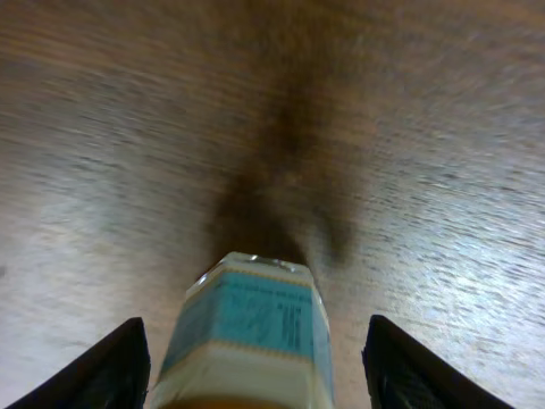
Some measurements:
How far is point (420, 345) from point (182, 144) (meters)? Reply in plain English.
In the real scene, point (420, 345) and point (182, 144) are separated by 0.069 meters, point to point.
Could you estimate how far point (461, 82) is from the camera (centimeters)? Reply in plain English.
The range from the camera to point (461, 82) is 7.8 centimeters.
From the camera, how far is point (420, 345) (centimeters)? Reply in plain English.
In this image, the depth of point (420, 345) is roughly 7.6 centimeters.
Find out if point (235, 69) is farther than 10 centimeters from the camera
Nope.
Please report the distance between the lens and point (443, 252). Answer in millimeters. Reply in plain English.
From where the picture was taken, point (443, 252) is about 101 millimeters away.
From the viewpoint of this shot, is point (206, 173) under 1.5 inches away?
Nope.
